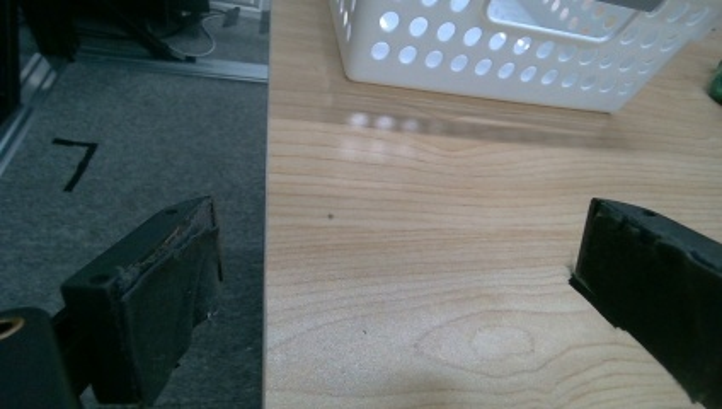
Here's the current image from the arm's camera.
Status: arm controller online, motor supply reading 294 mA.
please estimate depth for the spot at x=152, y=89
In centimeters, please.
I'd estimate 109.6 cm.
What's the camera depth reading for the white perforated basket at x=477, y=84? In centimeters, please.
Close to 21.4 cm.
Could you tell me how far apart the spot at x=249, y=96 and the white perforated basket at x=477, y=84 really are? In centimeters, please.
Roughly 109.5 cm.
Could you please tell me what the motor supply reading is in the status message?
The motor supply reading is 294 mA.
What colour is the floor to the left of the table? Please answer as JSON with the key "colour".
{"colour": "grey"}
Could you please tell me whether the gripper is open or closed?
It is open.
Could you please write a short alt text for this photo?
A robot gripper's two dark jaws are spread over a wood-grain tabletop with a perforated basket on it.
